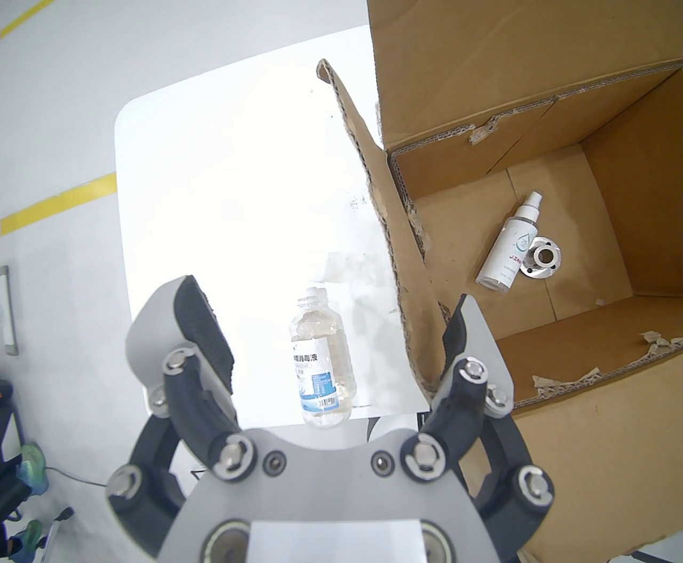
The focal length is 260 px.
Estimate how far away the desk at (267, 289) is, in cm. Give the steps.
True size ≈ 58.6 cm
Opposite edges: (233, 64), (288, 424)
Size in pixels = sqrt((288 - 233)^2 + (424 - 64)^2) = 364 px
Distance = focal length * true size / size in pixels = 260 * 58.6 / 364 = 41.9 cm
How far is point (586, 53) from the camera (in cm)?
15.7
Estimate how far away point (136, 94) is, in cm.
111.5
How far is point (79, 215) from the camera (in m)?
1.145
